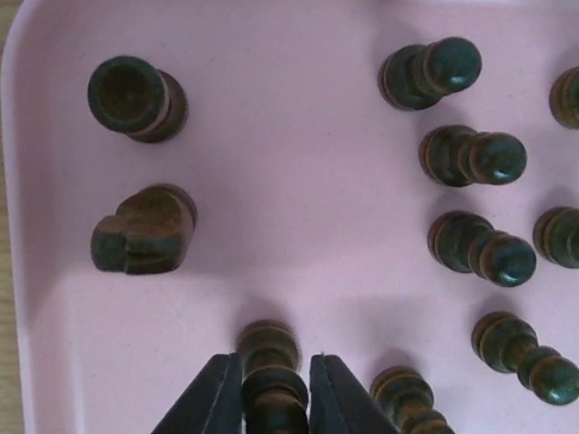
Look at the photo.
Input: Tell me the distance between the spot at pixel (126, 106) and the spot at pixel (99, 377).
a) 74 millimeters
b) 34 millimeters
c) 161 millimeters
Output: a
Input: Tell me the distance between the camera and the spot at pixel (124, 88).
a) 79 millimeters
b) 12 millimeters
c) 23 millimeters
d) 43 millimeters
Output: a
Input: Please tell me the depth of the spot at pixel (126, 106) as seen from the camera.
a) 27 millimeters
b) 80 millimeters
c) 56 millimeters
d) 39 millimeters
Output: b
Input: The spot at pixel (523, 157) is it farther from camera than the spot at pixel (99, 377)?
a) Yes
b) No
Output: b
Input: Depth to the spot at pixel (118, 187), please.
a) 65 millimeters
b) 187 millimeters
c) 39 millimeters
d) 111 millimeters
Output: d
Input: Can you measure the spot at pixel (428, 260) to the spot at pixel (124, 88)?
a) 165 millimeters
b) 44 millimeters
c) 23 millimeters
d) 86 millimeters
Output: d
